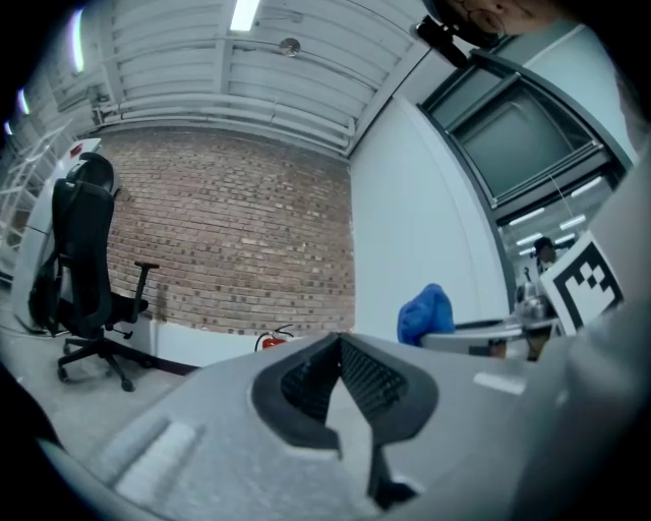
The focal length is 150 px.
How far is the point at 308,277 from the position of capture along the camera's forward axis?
1.258 metres

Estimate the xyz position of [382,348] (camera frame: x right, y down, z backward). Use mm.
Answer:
(31, 54, -82)

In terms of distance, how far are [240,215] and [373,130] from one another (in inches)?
68.90

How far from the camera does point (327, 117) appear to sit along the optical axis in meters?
1.505

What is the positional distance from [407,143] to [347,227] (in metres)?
0.958

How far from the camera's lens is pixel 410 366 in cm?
5.8

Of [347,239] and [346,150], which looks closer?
[347,239]

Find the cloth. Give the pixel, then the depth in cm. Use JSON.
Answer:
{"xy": [425, 314], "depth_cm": 13.3}

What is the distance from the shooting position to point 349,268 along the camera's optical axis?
4.751ft

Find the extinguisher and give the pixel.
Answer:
(271, 343)

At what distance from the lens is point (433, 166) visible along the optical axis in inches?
31.54

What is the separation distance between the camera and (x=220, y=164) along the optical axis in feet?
3.814

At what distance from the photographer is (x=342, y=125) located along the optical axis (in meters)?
1.585

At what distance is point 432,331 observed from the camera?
5.07 inches

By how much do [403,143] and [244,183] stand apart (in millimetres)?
1459

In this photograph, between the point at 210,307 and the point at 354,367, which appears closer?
the point at 354,367

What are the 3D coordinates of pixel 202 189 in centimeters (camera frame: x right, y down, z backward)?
(-112.9, -60.5, -104.4)

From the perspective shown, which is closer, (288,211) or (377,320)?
(377,320)

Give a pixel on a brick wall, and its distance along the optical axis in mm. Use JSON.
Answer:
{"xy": [234, 244], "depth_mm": 1072}

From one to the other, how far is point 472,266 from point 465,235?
160 mm
